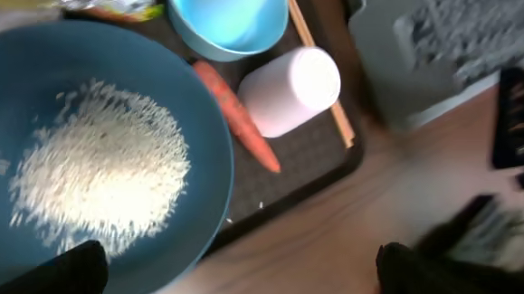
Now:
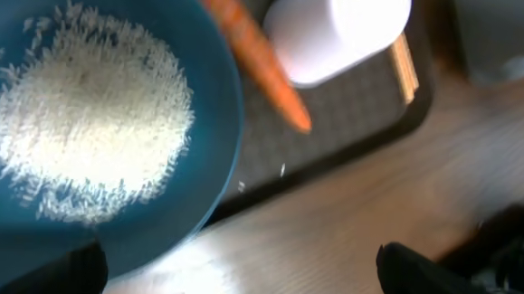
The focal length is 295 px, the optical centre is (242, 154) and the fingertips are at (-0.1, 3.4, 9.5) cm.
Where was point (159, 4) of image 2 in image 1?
[165, 82]
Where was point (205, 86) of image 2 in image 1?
[200, 140]
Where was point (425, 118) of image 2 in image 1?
[362, 160]
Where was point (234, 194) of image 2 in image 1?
[227, 225]
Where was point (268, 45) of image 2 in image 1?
[244, 108]
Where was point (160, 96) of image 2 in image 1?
[163, 150]
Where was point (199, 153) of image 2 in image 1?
[196, 194]
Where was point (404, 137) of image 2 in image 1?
[349, 175]
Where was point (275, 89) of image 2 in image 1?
[252, 140]
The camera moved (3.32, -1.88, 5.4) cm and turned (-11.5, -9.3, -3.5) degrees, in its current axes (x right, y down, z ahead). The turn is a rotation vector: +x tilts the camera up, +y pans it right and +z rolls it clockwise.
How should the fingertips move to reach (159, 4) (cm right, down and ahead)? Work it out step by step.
In image 1: (165, 82)
Lens distortion: small
Without the rotation = (165, 82) rotated by (11.5, 9.3, 3.5) degrees = (217, 15)
Disparity in x = 217 − 159 = 58 px
Pixels from centre = 217 − 242 = -25 px
Depth = (focal length × move right − pixels from centre × move ahead) / disparity = (295 × 3.32 − (-25) × 5.4) / 58 = (979.4 − (-135)) / 58 = 1114.4 / 58 = 19.2 cm
Right of the camera ≈ -5.4 cm
Down from the camera ≈ -10.0 cm
From the fingertips = (right, down, depth) − fingertips = (-5.4, -10.0, 19.2) − (-0.1, 3.4, 9.5) = (-5.3, -13.4, 9.7) cm
Would the fingertips close on that exact spot? no
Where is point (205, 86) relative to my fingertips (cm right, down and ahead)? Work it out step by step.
In image 1: (200, 140)
Lens distortion: small
Without the rotation = (200, 140) rotated by (11.5, 9.3, 3.5) degrees = (251, 78)
Disparity in x = 251 − 205 = 46 px
Pixels from centre = 251 − 242 = 9 px
Depth = (focal length × move right − pixels from centre × move ahead) / disparity = (295 × 3.32 − 9 × 5.4) / 46 = (979.4 − 48.6) / 46 = 930.8 / 46 = 20.2 cm
Right of the camera = (x − centre x) × depth / focal length = (205 − 242) × 20.2 / 295 = -2.5 cm
Down from the camera = (y − centre y) × depth / focal length = (86 − 154) × 20.2 / 295 = -4.7 cm
From the fingertips = (right, down, depth) − fingertips = (-2.5, -4.7, 20.2) − (-0.1, 3.4, 9.5) = (-2.4, -8.1, 10.7) cm
Would the fingertips close on that exact spot? no
